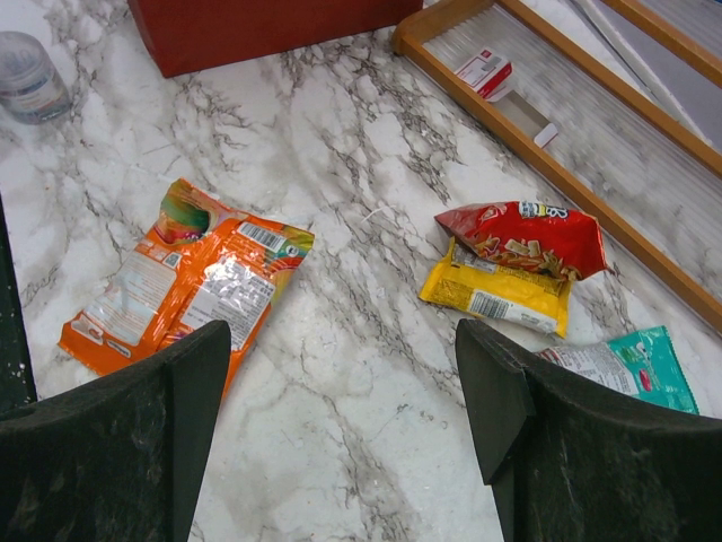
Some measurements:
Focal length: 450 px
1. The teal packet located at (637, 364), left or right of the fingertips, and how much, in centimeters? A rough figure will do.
24 cm to the right
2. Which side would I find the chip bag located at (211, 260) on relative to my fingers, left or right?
Left
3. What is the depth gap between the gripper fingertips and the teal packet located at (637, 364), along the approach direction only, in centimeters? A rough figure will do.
9 cm
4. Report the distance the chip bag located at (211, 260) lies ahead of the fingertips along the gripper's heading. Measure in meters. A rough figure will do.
0.14 m
